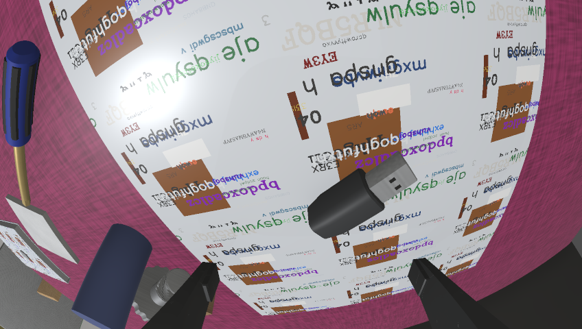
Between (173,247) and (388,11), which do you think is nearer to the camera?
(388,11)

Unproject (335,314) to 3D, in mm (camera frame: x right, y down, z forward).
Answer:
(48, 164, 224)

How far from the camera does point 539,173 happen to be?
0.112 meters

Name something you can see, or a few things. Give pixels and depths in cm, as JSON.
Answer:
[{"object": "plug", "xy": [359, 197], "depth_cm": 6.0}, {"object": "cylinder", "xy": [113, 278], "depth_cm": 10.4}, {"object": "tile", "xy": [42, 229], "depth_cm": 14.2}, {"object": "bolt", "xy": [157, 293], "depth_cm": 13.0}, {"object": "screwdriver", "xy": [27, 105], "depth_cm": 6.7}, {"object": "book", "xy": [306, 120], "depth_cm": 6.0}]

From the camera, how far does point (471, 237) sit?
3.83 inches

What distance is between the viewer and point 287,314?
0.725 feet

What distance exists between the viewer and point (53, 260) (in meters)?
0.198

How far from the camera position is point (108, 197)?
118 mm

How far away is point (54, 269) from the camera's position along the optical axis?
20.2 centimetres

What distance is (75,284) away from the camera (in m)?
0.242

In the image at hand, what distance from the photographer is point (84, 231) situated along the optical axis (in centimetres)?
14.3

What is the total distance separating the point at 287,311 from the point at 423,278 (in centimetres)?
9.6

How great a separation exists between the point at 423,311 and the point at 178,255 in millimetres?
321

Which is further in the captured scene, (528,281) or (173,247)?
(528,281)

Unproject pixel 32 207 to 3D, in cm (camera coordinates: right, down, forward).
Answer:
(-24.3, 4.0, 12.9)

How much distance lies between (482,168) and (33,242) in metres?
0.446

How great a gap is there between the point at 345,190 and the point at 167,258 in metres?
0.155

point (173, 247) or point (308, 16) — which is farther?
point (173, 247)
